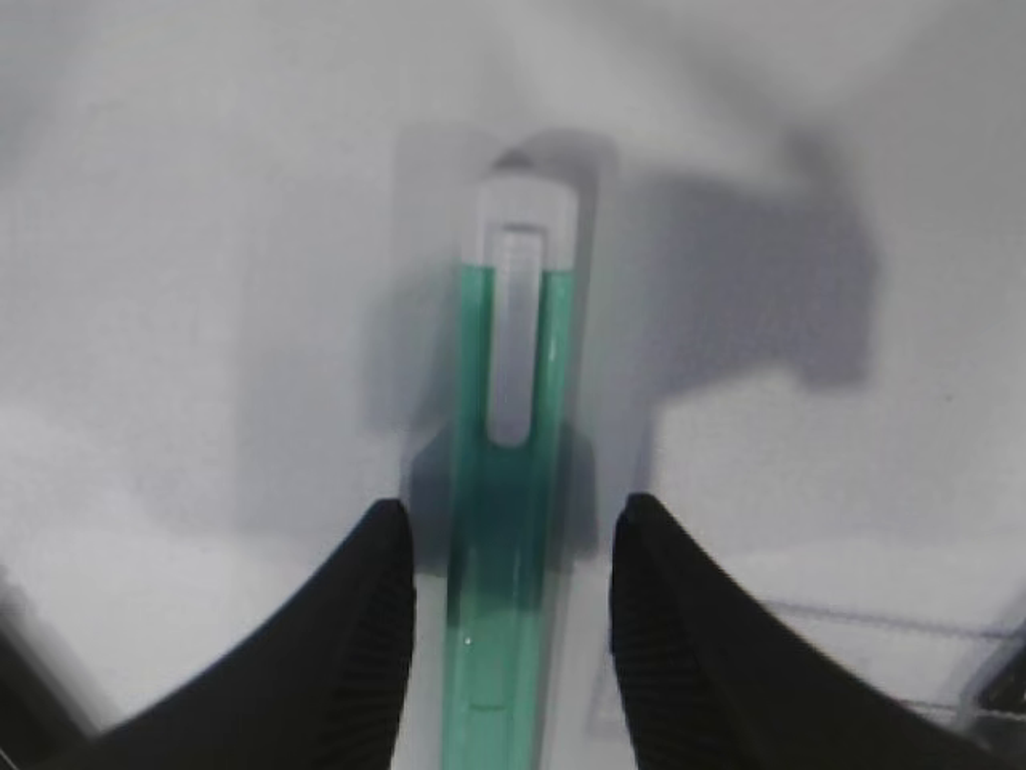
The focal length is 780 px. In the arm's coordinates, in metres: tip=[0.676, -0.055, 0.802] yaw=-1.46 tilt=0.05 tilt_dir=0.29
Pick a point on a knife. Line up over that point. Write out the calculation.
Knife: at (505, 531)
Spot straight below the gripper: (508, 520)
Gap right in the picture ≈ -0.001 m
Gap up in the picture ≈ 0.003 m
Picture right, in the arm's axes = (cos(yaw), sin(yaw)) = (cos(-1.46), sin(-1.46)) = (0.111, -0.994)
Picture up, in the arm's axes = (-sin(yaw), cos(yaw)) = (0.994, 0.111)
Move = gap right × picture right + gap up × picture up = -0.001 × (0.111, -0.994) + 0.003 × (0.994, 0.111) = (0.003, 0.001) m
New position = tip + move = (0.676, -0.055) + (0.003, 0.001) = (0.679, -0.054) m
Distance to move = √(0.003² + 0.001²) = 0.003 m
Lined up already (within 0.02 m)? 0.003 < 0.02, so yes
